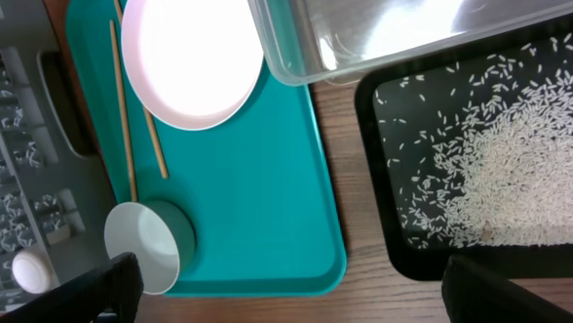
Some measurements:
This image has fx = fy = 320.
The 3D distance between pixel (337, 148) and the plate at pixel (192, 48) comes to 8 inches.
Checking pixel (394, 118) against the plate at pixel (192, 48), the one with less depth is pixel (394, 118).
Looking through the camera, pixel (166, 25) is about 14 inches away.
